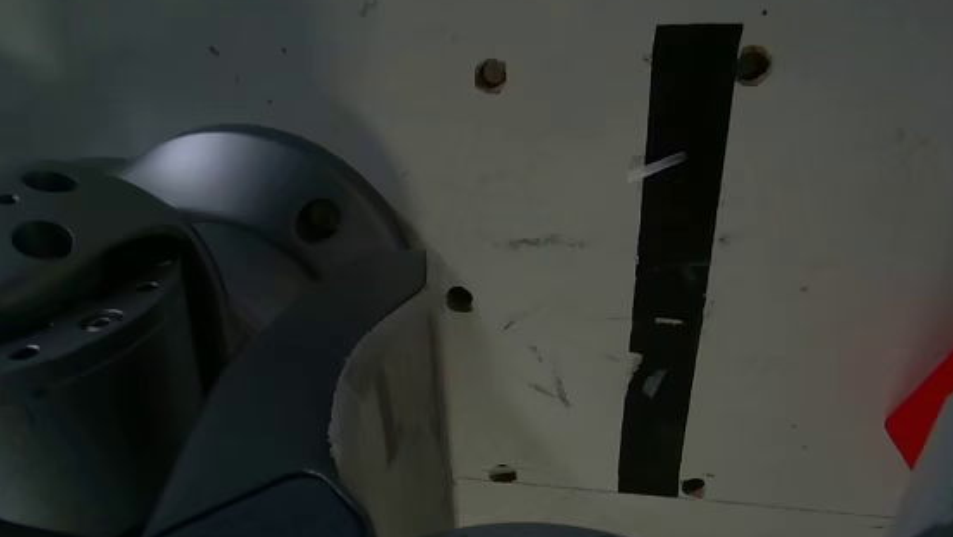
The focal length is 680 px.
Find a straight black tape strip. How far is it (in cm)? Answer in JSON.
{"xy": [694, 54], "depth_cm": 16.6}
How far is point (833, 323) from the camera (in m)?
0.193
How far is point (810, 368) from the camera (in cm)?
20.1
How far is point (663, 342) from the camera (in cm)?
20.6
